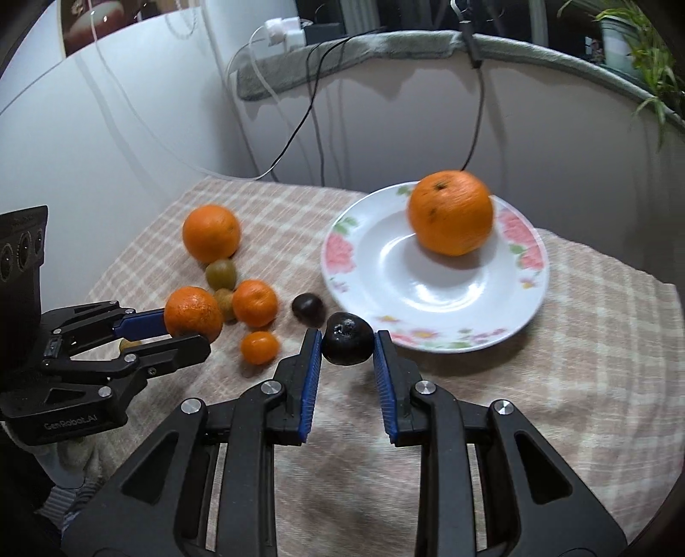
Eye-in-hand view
How far are the large orange at column 450, row 212 and the flowered white plate at column 428, row 291 from each other?

Just about 6.1 centimeters.

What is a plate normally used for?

Serving food

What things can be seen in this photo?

Several fruits, a plate, a checked cloth, robot grippers, cables and a green plant are in view.

Guess how far the dark plum at column 348, row 331 is from the lens.

About 11.3 centimeters from the camera.

Give me the range from the camera to the large orange at column 450, row 212.

About 17.4 centimeters from the camera.

How far off is the surface at column 452, row 363 from whoever took this picture?

Approximately 15.6 centimeters.

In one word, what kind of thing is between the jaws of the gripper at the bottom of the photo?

Fruit

